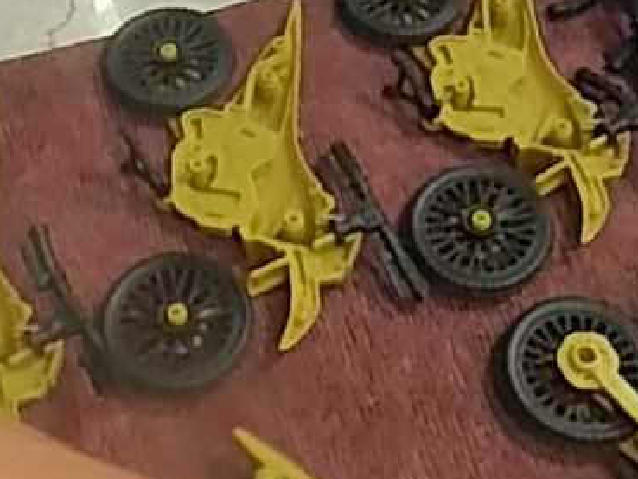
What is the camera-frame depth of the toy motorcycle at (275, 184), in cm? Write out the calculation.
Edges: (289, 2), (422, 300)
Physical size parallel to the image plane ≈ 8.9 cm
Size in pixels = √((422 − 289)² + (300 − 2)²) = 326 px
Focal length ≈ 1170 px
Distance from the camera = focal length × physical size / size in pixels = 1170 × 8.9 / 326 = 31.9 cm
